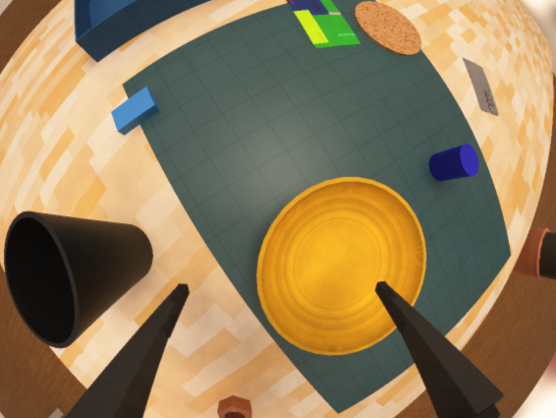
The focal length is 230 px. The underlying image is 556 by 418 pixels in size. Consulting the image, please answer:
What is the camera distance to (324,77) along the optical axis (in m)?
0.188

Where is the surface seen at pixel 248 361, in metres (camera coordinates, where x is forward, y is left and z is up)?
(0.178, 0.027, -0.138)

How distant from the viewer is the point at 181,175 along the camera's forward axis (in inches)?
6.93

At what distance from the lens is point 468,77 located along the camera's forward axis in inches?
8.24

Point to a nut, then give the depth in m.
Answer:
(233, 416), 0.168 m

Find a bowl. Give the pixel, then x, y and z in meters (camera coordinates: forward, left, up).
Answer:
[339, 265], at (0.182, -0.050, -0.045)

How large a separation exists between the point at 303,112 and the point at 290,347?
205mm

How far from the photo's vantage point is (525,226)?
21.7cm

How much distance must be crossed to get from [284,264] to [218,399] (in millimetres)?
165

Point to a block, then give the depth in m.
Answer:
(135, 111), 0.161 m

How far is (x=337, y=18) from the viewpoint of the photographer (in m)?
0.191

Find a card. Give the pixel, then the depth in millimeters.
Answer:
(322, 22), 189 millimeters

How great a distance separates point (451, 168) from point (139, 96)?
28.2 cm

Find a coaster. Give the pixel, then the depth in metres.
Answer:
(387, 28), 0.193 metres

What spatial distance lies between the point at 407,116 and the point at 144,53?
0.273m

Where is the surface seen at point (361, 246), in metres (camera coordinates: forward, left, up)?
(0.184, -0.069, -0.031)

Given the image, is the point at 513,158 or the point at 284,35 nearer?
the point at 284,35

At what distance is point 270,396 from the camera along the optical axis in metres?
0.179

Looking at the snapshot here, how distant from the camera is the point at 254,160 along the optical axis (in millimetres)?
181

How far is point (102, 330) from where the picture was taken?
6.52 inches

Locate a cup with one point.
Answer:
(88,265)

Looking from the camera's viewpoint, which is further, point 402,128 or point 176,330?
point 402,128
